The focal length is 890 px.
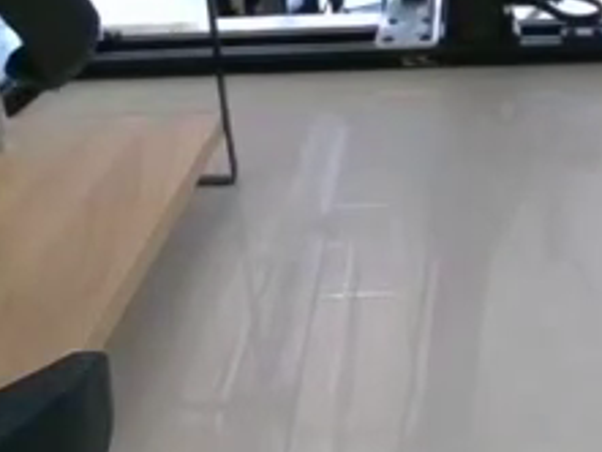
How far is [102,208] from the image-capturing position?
43.5cm

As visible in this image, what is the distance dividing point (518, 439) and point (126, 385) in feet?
0.551

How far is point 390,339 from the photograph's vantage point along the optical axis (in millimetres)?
398

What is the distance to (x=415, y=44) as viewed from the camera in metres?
0.729

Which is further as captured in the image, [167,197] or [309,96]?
[309,96]

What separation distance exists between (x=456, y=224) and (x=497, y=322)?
9.9cm

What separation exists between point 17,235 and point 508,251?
24.4cm

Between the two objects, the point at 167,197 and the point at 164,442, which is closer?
the point at 164,442

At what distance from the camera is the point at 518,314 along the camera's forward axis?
1.335 feet

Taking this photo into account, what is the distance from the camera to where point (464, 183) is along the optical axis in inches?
21.06

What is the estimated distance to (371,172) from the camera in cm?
56.2

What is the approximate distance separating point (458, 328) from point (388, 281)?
0.054 meters

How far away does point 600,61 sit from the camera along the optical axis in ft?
2.366

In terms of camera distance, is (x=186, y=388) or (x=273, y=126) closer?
(x=186, y=388)

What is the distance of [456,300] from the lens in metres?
0.421

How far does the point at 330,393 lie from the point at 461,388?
55mm

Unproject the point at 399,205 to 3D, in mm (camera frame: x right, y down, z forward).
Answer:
(58, -12, 519)

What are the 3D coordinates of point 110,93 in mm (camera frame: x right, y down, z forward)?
(-154, -107, 730)

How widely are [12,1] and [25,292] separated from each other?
0.585ft

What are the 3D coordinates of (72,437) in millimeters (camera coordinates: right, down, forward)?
(-25, 23, 97)

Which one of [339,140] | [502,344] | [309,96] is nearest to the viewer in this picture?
[502,344]

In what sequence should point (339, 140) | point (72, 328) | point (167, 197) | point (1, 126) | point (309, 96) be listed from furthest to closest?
1. point (309, 96)
2. point (339, 140)
3. point (1, 126)
4. point (167, 197)
5. point (72, 328)

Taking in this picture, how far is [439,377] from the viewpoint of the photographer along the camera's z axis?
0.371 meters
